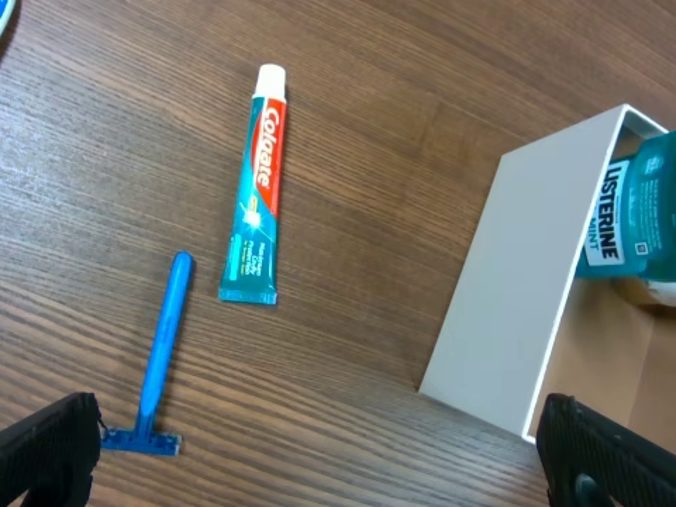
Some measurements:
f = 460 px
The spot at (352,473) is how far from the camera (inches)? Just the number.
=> 11.4
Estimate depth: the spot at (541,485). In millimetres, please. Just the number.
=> 333
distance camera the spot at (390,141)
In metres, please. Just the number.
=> 0.317
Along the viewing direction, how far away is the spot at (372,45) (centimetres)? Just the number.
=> 31.9
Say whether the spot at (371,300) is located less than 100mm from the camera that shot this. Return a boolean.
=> False
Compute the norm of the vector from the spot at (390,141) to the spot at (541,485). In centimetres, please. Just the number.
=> 26.9
